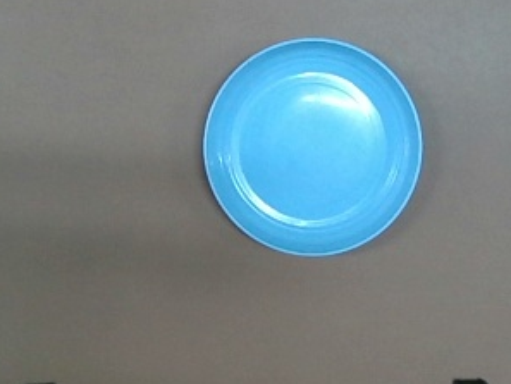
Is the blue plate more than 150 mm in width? Yep
